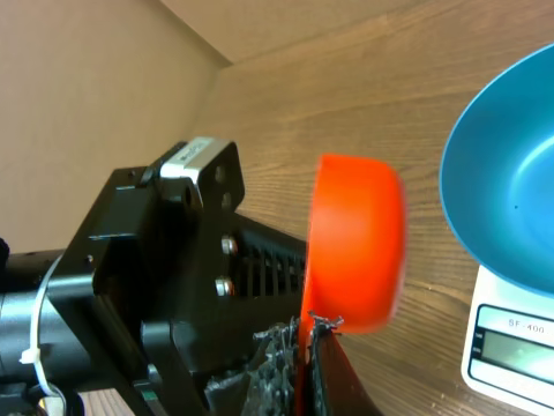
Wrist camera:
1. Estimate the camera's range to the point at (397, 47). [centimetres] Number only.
48.4
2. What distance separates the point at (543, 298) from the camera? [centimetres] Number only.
24.1
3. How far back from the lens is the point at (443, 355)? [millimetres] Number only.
296
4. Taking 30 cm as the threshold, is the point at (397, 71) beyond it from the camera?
yes
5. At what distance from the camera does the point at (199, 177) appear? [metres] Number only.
0.158
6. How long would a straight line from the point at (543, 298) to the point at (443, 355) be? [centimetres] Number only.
9.3
